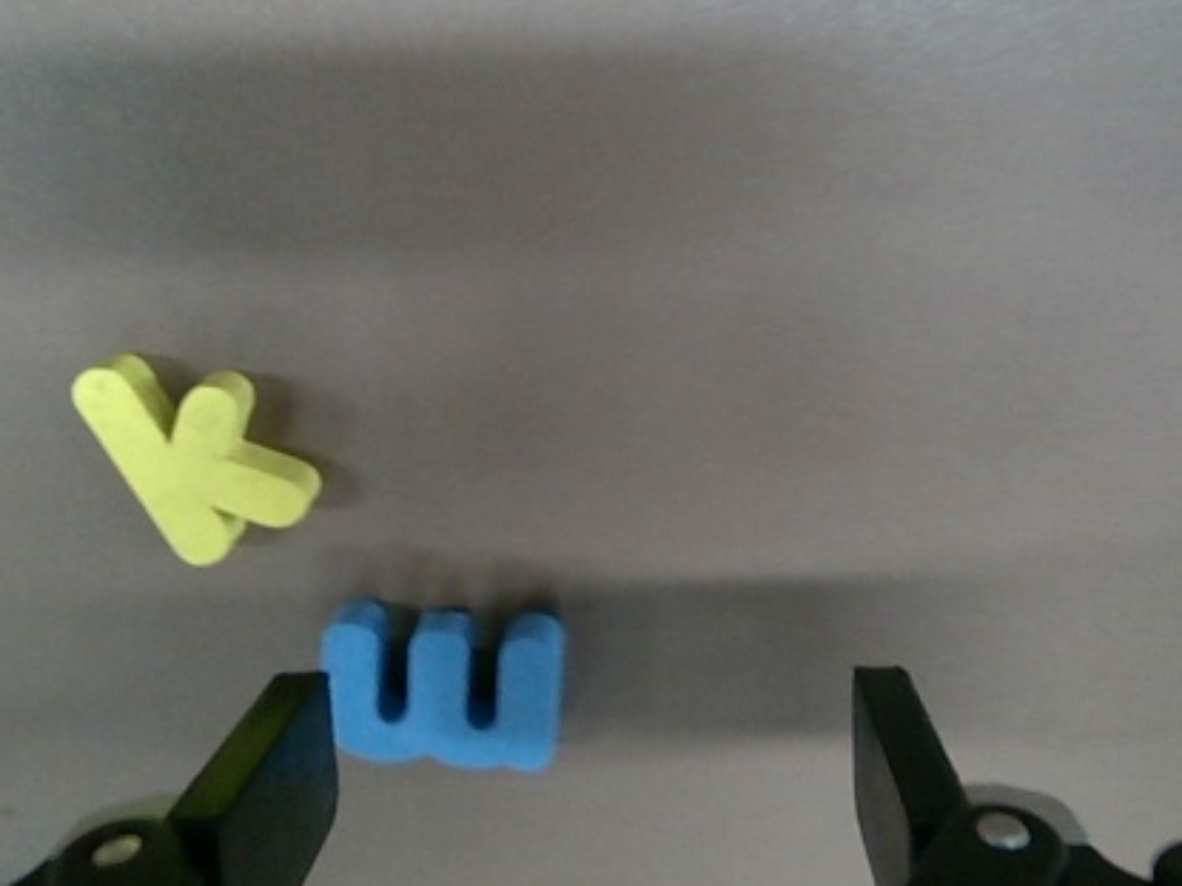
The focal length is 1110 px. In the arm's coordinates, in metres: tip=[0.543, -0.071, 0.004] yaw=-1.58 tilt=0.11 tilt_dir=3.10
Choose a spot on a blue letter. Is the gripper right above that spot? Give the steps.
Blue letter: pixel (442, 685)
Where the gripper would land: (595, 671)
Gap right in the image ~ -0.023 m
Gap up in the image ~ 0.002 m
Image right, in the arm's axes = (cos(yaw), sin(yaw)) = (cos(-1.58), sin(-1.58)) = (-0.009, -1.000)
Image up, in the arm's axes = (-sin(yaw), cos(yaw)) = (1.000, -0.009)
Move = gap right * image right + gap up * image up = -0.023 * (-0.009, -1.000) + 0.002 * (1.000, -0.009) = (0.002, 0.023) m
Target = tip + move = (0.543, -0.071) + (0.002, 0.023) = (0.545, -0.048) m
Length of the move = sqrt(0.002**2 + 0.023**2) = 0.023 m
Lined up (within 0.02 m)? 0.023 >= 0.02, so no
